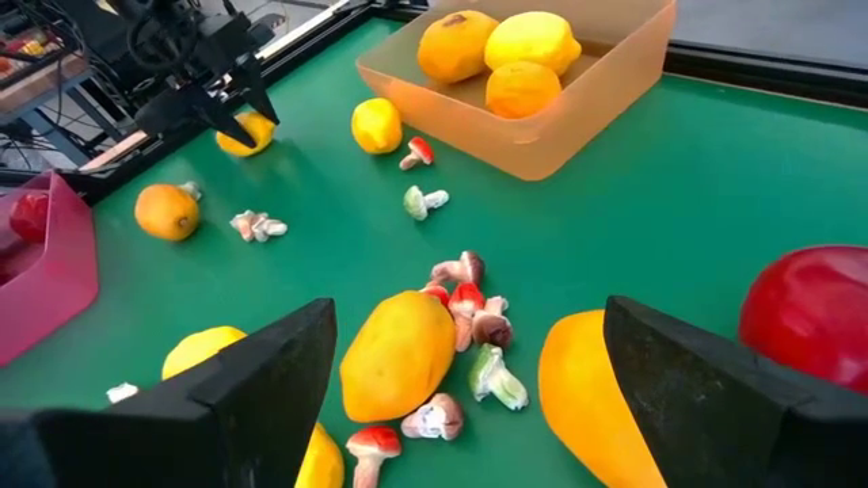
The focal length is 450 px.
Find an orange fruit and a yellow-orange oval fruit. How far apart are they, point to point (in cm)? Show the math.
Orange fruit: pixel (167, 208), depth ≈ 45.1 cm
Yellow-orange oval fruit: pixel (396, 361), depth ≈ 23.3 cm
Difference across the image ≈ 27.0 cm
Depth difference = 45.1 - 23.3 = 21.8 cm
Straight-line distance = √(difference across the image² + depth difference²) = √(27.0² + 21.8²) = 34.7 cm
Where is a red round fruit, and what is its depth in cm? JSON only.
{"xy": [803, 326], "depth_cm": 18.2}
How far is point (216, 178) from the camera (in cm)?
55.3
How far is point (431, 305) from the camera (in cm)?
25.3
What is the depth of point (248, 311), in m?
0.372
